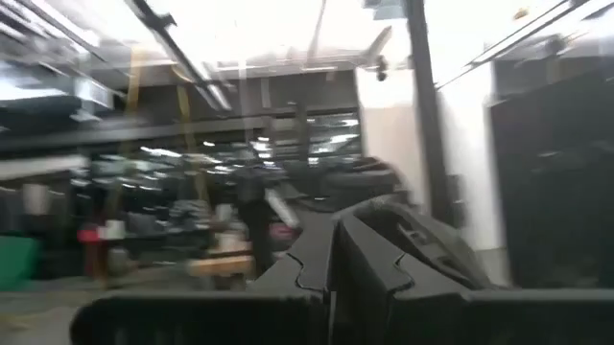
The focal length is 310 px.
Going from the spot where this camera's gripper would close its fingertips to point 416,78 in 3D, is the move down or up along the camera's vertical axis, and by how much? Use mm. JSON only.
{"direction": "up", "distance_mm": 210}

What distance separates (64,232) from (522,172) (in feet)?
18.330

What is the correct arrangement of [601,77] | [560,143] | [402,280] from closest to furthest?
[402,280], [601,77], [560,143]

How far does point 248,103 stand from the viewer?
4697 mm

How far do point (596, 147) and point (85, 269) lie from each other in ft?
18.788

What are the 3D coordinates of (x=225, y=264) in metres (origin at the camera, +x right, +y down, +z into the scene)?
(-0.479, 0.518, 1.787)

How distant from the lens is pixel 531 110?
220.2cm

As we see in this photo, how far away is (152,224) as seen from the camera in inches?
162.08

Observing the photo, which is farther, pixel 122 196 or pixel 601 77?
pixel 122 196

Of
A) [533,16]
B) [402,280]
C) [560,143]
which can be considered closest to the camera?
[402,280]

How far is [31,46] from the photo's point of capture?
3.662 metres

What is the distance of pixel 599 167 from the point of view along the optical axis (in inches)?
70.51

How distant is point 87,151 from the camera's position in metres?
4.484

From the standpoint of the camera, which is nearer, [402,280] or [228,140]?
[402,280]

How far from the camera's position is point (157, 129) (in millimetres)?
4561

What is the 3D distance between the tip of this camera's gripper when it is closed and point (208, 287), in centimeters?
194.2

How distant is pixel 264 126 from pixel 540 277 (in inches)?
145.54

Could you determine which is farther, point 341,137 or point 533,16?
point 341,137

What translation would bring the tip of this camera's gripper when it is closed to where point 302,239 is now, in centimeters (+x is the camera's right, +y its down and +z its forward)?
(-1.2, -0.2, -2.7)

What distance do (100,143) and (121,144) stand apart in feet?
0.993

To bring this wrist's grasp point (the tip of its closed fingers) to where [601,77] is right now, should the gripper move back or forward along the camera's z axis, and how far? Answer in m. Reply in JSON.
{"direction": "forward", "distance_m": 1.613}

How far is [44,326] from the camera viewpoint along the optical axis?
3114 mm

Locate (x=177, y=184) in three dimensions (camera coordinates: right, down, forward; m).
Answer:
(-1.897, 0.133, 4.486)

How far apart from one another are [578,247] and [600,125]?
814 mm

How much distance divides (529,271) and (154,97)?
497.8cm

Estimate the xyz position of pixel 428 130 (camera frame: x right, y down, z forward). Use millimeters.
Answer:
(232, -87, 603)

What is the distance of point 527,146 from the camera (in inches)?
89.83
